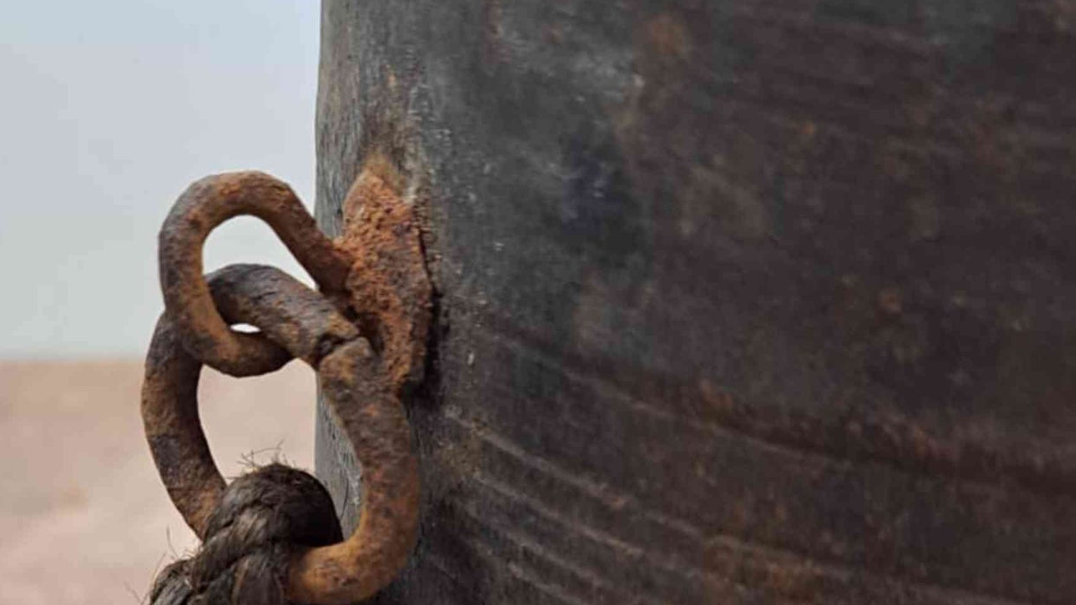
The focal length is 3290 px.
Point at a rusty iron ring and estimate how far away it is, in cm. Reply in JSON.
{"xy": [347, 403], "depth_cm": 45.8}
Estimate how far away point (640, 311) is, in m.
0.431
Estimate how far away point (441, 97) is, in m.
0.453
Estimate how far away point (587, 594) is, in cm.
45.1
